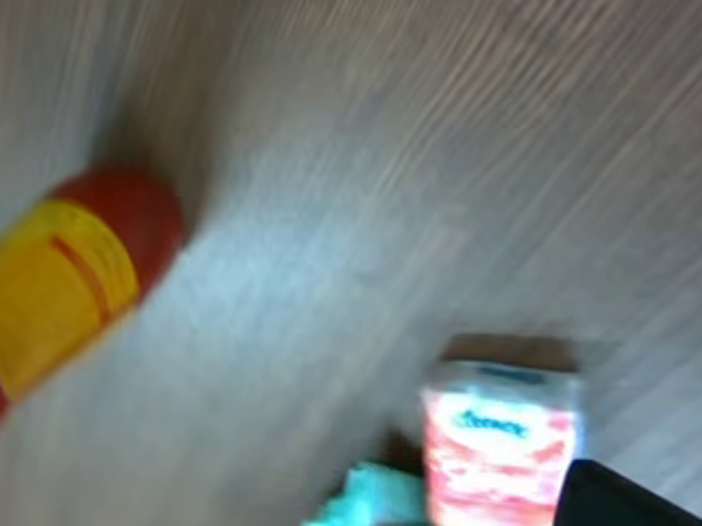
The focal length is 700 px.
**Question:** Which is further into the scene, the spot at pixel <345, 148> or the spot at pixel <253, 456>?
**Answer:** spot at pixel <253, 456>

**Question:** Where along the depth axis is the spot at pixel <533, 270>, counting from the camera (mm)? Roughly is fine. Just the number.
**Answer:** 272

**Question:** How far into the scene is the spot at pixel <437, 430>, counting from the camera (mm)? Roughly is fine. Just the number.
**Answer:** 288

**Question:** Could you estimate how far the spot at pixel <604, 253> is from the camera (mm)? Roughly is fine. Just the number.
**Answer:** 262

